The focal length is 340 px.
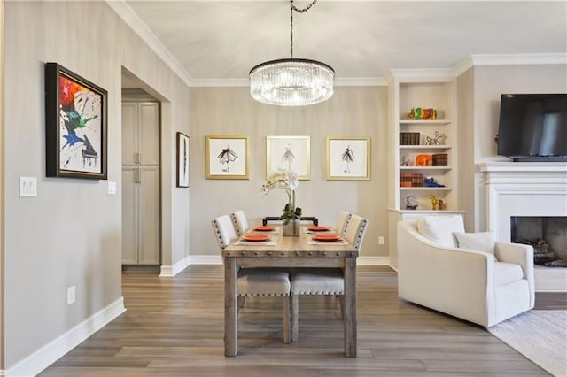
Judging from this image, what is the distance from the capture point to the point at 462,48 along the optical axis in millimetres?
3943

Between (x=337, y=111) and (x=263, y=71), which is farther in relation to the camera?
(x=337, y=111)

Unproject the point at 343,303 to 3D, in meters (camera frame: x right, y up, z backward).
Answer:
(0.46, -0.89, -2.61)

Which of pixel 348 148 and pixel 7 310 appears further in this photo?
pixel 348 148

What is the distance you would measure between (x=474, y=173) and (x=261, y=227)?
274 cm

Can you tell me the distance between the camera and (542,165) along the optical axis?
391 centimetres

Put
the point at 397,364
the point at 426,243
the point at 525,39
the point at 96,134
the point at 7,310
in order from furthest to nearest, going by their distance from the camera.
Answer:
the point at 525,39, the point at 426,243, the point at 96,134, the point at 397,364, the point at 7,310

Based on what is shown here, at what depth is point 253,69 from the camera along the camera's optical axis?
2.96m

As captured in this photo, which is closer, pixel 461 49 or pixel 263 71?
pixel 263 71

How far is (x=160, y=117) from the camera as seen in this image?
4.44 meters

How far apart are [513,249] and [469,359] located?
1.41 metres

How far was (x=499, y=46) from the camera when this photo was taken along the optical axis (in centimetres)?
389

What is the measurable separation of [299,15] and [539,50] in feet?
9.95

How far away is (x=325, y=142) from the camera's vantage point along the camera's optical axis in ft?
16.4

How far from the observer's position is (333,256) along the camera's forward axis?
223 cm

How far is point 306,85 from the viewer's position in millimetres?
2881

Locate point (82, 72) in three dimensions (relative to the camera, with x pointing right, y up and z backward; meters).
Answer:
(-1.47, 0.86, -2.49)

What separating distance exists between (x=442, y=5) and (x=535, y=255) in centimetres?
315

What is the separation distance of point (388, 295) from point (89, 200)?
9.68 feet

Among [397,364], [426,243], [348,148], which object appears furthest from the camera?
[348,148]

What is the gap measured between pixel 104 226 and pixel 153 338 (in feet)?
3.23

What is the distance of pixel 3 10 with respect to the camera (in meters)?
1.79

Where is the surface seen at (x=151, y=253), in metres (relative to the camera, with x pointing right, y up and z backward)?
(-1.76, -0.86, -4.49)
